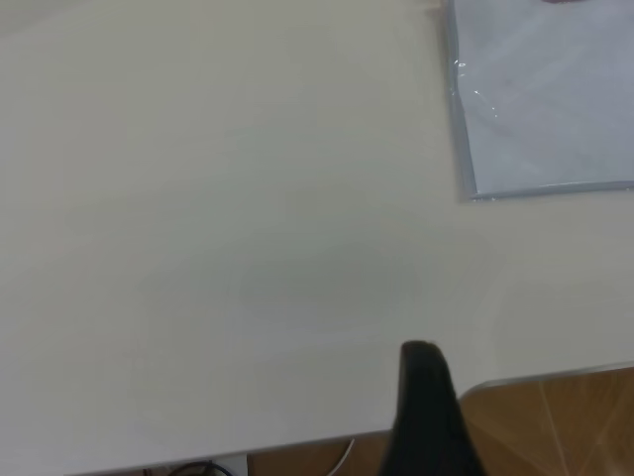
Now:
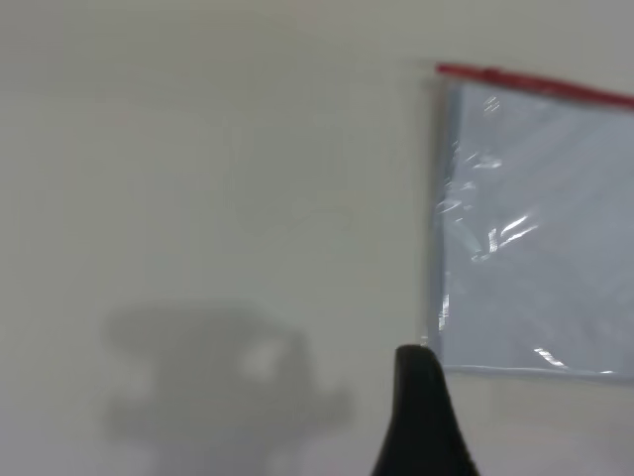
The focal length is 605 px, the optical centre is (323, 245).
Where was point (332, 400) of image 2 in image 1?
[390, 230]
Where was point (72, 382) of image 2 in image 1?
[185, 243]
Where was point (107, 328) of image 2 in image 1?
[206, 205]
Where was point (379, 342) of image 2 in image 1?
[421, 185]
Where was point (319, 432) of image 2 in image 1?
[384, 255]
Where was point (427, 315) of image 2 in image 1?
[458, 161]
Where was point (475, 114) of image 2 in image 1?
[466, 22]
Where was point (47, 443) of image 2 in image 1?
[171, 287]
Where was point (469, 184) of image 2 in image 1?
[472, 68]
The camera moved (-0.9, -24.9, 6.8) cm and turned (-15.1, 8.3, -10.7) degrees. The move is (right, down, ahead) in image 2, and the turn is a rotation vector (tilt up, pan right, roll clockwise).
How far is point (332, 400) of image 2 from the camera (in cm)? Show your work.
Same point in image 1: (390, 230)
Lens distortion: small
With the camera's turn undone = (390, 230) rotated by (15.1, -8.3, 10.7) degrees = (320, 72)
Shift in y = 72 - 400 = -328 px
Pixels from centre = 72 - 245 = -173 px
Depth = (focal length * move down - pixels from centre * move ahead) / shift = (605 * (-24.9) - (-173) * 6.8) / (-328) = (-15064.5 - (-1176.4)) / (-328) = -13888.1 / (-328) = 42.3 cm
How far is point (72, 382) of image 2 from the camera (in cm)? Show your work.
Same point in image 1: (185, 243)
Lens distortion: small
With the camera's turn undone = (185, 243) rotated by (15.1, -8.3, 10.7) degrees = (99, 39)
Shift in y = 39 - 382 = -343 px
Pixels from centre = 39 - 245 = -206 px
Depth = (focal length * move down - pixels from centre * move ahead) / shift = (605 * (-24.9) - (-206) * 6.8) / (-343) = (-15064.5 - (-1400.8)) / (-343) = -13663.7 / (-343) = 39.8 cm
